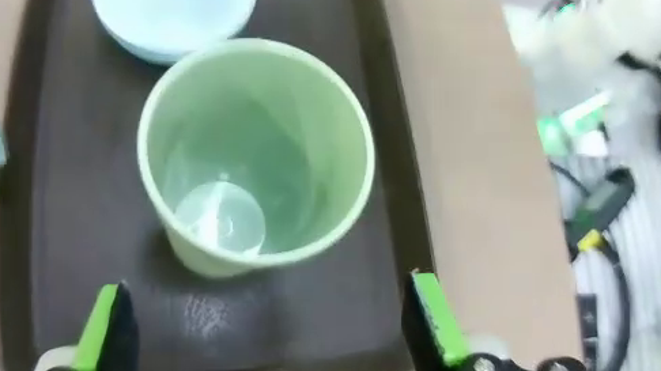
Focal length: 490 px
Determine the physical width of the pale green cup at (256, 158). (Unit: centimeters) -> 8.8 cm
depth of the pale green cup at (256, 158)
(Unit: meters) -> 0.296 m
